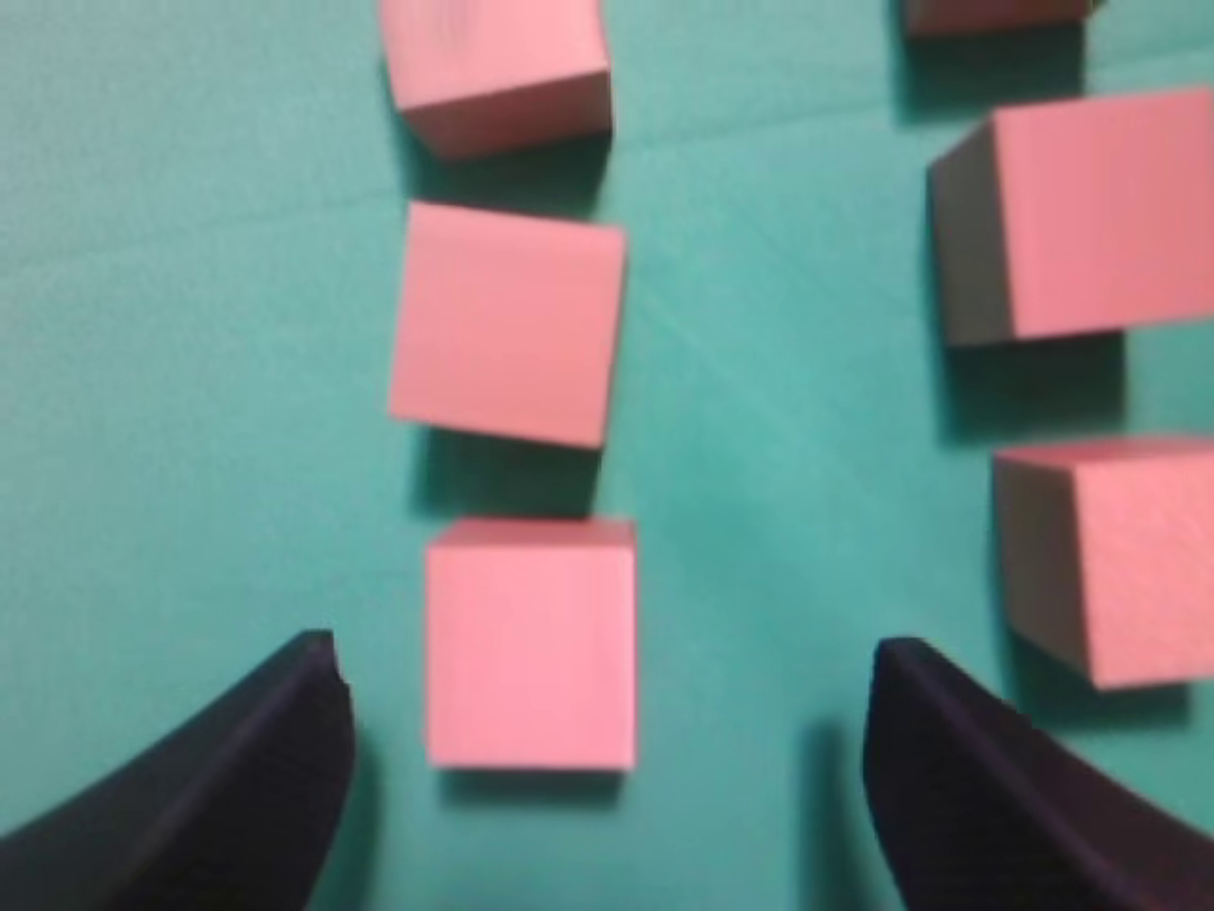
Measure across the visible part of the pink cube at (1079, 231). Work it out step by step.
True size ≈ 3.1 cm
Endpoints: (1067, 103), (1090, 330)
Apparent size = √((1090 - 1067)² + (330 - 103)²) = 228 px
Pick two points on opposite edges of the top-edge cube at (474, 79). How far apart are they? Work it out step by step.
True size ≈ 3.0 cm
Endpoints: (391, 79), (609, 79)
Apparent size = 609 - 391 = 218 px
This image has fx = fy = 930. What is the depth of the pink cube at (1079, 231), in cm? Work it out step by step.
Distance = focal length · true size / apparent size = 930 · 3.1 / 228 = 12.6 cm
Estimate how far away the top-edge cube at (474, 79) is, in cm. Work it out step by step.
Distance = focal length · true size / apparent size = 930 · 3.0 / 218 = 12.8 cm
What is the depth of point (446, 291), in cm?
12.9
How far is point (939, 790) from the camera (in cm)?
9.6
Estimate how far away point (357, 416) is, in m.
0.159
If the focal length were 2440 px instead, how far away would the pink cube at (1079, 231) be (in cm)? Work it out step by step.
Distance = focal length · true size / apparent size = 2440 · 3.1 / 228 = 33.2 cm
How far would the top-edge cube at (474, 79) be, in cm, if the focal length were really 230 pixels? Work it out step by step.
Distance = focal length · true size / apparent size = 230 · 3.0 / 218 = 3.2 cm
